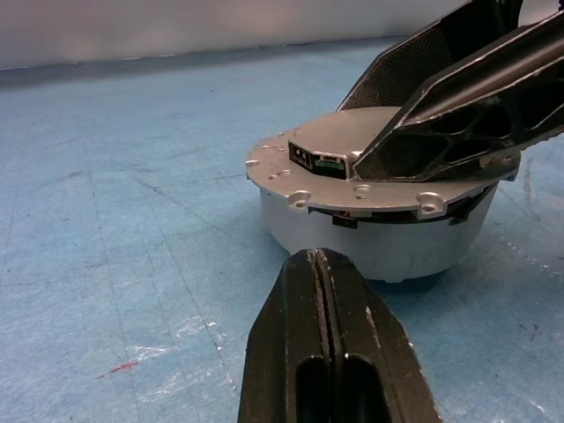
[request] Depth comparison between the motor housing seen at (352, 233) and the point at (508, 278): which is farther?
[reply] The point at (508, 278).
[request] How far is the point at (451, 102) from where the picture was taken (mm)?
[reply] 86 mm.
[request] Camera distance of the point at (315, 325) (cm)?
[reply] 6.6 cm.
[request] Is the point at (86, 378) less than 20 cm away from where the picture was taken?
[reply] Yep.
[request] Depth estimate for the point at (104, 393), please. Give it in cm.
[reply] 9.5 cm.
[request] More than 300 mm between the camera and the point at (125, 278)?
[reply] Nope.
